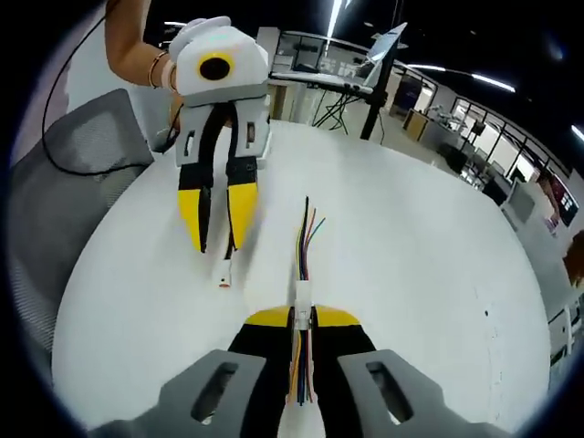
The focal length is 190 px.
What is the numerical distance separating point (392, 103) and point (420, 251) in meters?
6.138

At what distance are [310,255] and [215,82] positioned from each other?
18.4 centimetres

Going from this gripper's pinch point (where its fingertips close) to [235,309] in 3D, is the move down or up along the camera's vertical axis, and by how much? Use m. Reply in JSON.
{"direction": "down", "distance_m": 0.020}

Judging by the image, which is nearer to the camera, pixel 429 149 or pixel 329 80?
pixel 329 80

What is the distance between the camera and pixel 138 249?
6.15 inches

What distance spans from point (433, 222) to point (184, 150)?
1.254ft

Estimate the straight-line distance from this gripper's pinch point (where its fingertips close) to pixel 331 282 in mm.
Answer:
57

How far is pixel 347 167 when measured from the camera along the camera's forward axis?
35.1 centimetres

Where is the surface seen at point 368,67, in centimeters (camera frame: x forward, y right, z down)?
(39.9, 20.1, -44.5)

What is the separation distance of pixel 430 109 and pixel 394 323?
6011 millimetres

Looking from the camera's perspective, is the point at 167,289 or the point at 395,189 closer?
the point at 167,289

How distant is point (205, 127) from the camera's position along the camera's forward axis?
135mm

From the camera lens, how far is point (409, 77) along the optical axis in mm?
3814

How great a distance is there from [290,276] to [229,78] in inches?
7.09

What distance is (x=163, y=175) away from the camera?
246mm

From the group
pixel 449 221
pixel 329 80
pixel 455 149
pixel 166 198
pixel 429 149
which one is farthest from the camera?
pixel 429 149

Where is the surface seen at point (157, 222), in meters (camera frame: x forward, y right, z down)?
(0.187, -0.171, 0.001)

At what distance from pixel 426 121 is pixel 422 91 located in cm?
175.6

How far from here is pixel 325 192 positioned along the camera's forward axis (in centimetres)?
28.0

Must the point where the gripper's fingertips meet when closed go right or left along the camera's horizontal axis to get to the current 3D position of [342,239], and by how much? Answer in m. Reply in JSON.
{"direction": "right", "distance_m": 0.040}

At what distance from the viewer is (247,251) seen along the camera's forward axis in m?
0.188

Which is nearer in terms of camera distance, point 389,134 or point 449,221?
point 449,221

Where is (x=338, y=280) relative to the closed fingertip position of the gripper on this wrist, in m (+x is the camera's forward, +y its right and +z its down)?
(0.056, 0.029, 0.004)

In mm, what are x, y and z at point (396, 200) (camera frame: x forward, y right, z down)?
(307, 172, -37)

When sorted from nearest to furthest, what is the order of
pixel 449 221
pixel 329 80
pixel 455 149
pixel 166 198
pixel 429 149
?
pixel 166 198 → pixel 449 221 → pixel 329 80 → pixel 455 149 → pixel 429 149

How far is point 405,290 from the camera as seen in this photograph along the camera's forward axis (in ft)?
0.605

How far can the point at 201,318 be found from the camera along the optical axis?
13.2 centimetres
